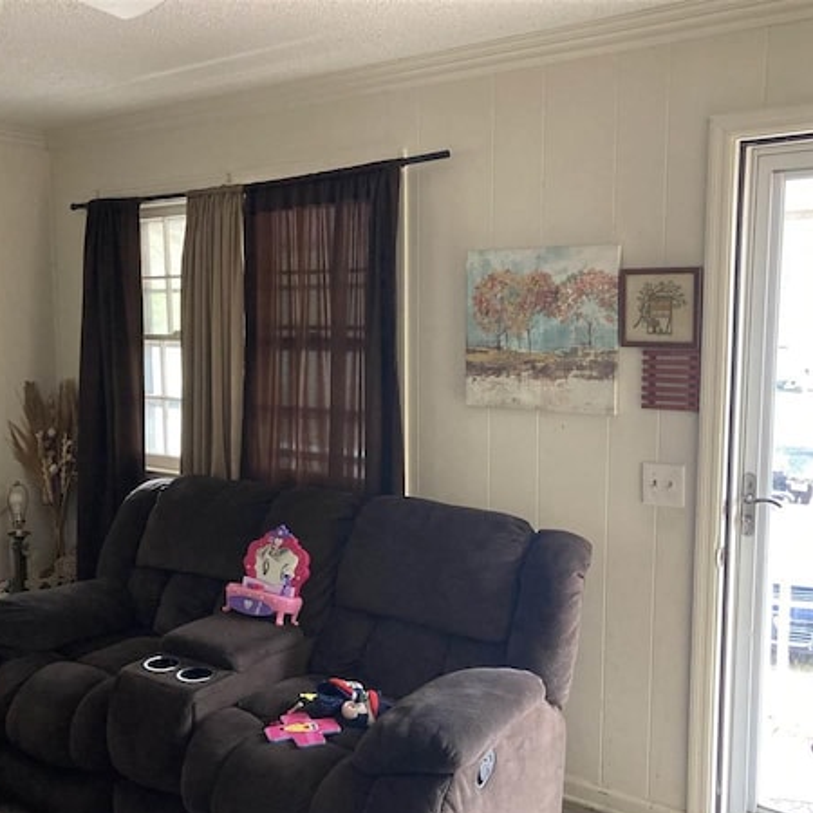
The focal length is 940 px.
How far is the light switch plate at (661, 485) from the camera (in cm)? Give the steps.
Opposite edges: (663, 463), (664, 507)
Real span ≈ 13.3 cm
Span in pixels = √((664 - 663)² + (507 - 463)²) = 44 px
Distance from the camera = focal length × real span / span in pixels = 940 × 13.3 / 44 = 284.1 cm
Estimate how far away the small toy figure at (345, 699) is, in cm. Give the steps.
Opposite edges: (301, 692), (385, 711)
Real span ≈ 23.9 cm
Span in pixels = √((385 - 301)² + (711 - 692)²) = 86 px
Distance from the camera = focal length × real span / span in pixels = 940 × 23.9 / 86 = 261.2 cm
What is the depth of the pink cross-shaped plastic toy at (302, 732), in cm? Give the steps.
Opposite edges: (271, 723), (339, 733)
Real span ≈ 18.3 cm
Span in pixels = √((339 - 271)² + (733 - 723)²) = 69 px
Distance from the camera = focal length × real span / span in pixels = 940 × 18.3 / 69 = 249.3 cm
